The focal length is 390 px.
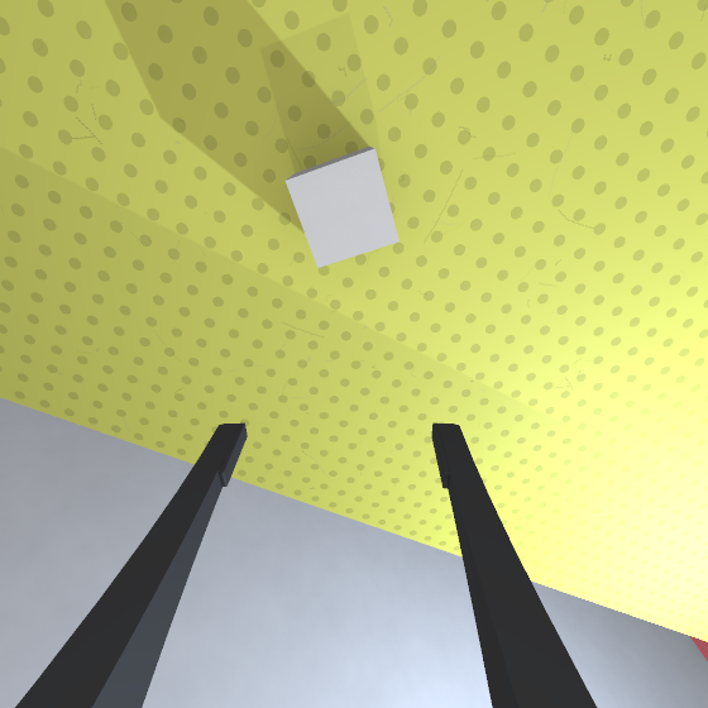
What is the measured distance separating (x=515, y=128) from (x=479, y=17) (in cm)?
5.4

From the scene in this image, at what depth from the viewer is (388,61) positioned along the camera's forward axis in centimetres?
19.9

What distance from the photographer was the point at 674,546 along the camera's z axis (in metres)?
0.396

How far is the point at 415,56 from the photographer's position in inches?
7.81

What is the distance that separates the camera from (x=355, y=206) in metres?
0.191

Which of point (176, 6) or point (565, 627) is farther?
point (565, 627)

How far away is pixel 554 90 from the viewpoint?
20.7 centimetres

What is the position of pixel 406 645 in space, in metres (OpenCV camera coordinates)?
(0.078, 0.431, 0.584)

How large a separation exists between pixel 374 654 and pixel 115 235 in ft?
1.991

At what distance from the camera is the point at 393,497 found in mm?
352

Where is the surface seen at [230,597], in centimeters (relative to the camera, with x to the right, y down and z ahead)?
(-16.2, 31.9, 51.7)

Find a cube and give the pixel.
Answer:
(343, 206)

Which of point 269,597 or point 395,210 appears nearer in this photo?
point 395,210

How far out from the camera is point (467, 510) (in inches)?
3.79

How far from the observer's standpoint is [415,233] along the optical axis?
0.241 m

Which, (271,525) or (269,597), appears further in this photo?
(271,525)

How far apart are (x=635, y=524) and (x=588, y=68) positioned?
0.385m

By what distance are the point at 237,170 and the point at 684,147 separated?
0.251m
